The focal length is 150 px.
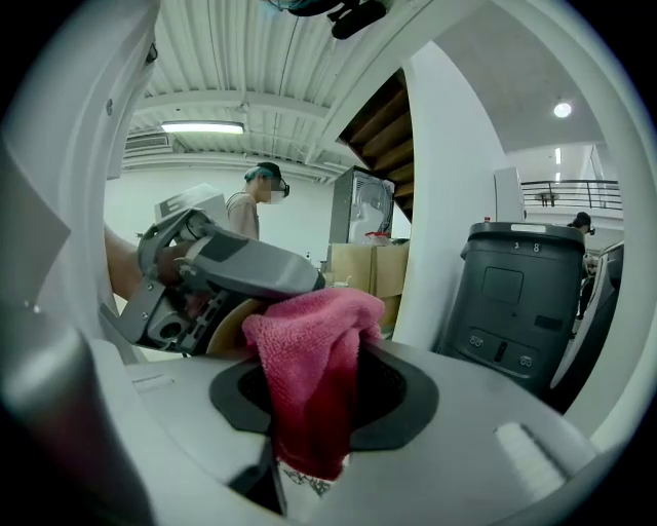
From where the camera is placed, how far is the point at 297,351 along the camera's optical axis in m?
0.071

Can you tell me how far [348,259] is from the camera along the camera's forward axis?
906 millimetres

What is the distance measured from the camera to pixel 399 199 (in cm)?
239.6

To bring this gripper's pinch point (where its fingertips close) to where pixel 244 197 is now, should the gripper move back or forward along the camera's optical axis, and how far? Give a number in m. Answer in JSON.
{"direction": "forward", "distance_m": 0.574}

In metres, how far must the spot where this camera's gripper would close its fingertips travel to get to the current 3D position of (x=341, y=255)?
0.923

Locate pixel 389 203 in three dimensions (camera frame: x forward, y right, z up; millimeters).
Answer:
(1584, 685, 637)

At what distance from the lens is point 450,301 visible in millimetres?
835

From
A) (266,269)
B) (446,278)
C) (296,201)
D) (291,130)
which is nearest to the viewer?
(266,269)

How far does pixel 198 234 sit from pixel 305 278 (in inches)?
4.30

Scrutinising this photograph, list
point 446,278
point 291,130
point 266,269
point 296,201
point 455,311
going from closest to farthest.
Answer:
1. point 266,269
2. point 455,311
3. point 446,278
4. point 291,130
5. point 296,201

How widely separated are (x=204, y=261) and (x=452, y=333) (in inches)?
36.07

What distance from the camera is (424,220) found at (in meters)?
0.664

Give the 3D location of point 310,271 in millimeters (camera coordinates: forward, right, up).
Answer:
(92, -10, -6)

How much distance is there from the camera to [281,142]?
227.9cm

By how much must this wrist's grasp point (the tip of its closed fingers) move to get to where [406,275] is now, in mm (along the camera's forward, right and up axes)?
(650, 417, -22)

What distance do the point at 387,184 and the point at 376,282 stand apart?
1.348m

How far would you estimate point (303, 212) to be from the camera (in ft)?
10.690

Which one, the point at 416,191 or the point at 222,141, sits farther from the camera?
the point at 222,141

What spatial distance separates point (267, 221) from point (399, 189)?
8.453 ft

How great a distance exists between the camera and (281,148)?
247.6 cm

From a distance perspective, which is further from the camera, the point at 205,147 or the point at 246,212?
the point at 205,147

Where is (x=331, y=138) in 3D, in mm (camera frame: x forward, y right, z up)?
(1794, 47, 1695)

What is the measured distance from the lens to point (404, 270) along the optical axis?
774 millimetres

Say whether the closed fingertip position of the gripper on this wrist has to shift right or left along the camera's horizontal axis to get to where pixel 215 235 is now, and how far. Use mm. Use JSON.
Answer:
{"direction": "left", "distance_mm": 77}

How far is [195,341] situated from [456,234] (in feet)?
3.723

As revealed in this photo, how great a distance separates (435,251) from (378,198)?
103.6cm

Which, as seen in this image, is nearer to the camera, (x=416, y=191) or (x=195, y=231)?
(x=195, y=231)
